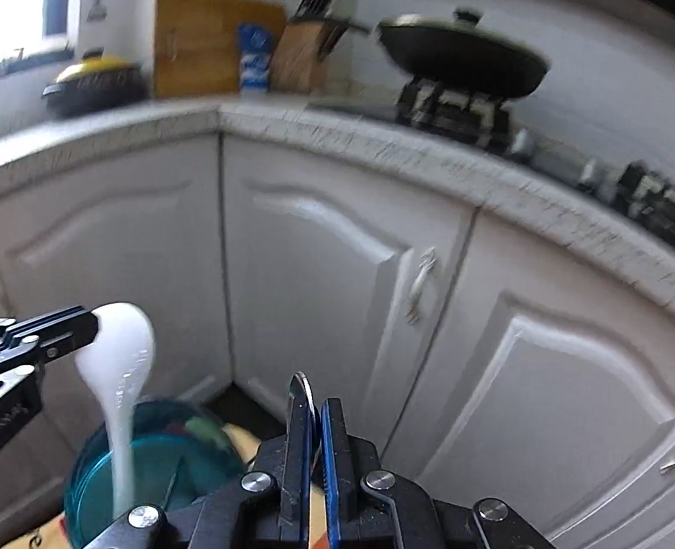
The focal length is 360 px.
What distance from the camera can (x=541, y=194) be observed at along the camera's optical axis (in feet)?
1.00

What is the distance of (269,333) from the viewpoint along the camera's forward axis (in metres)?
0.73

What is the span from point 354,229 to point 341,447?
1.381ft

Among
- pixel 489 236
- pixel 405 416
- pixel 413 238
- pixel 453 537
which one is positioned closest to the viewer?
pixel 453 537

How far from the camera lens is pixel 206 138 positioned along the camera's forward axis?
565 millimetres

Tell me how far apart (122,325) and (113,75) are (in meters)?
0.73

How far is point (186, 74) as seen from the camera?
71.1 cm

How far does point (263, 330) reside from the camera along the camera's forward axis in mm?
739

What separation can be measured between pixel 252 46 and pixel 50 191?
63.0cm

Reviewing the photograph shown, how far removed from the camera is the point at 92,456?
164 mm

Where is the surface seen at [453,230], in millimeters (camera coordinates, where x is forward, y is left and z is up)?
(402, -134, 53)

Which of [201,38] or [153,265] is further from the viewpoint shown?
[201,38]

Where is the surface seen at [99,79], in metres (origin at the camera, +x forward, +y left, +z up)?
(0.572, 0.494, 0.444)

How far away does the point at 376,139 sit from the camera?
15.57 inches

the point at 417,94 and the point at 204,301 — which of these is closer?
the point at 417,94

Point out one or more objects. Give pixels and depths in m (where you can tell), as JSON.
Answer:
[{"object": "white ceramic spoon", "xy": [123, 365], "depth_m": 0.168}, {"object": "teal glass bowl", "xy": [150, 465]}]

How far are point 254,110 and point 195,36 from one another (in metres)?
0.43

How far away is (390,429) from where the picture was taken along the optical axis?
0.60 metres
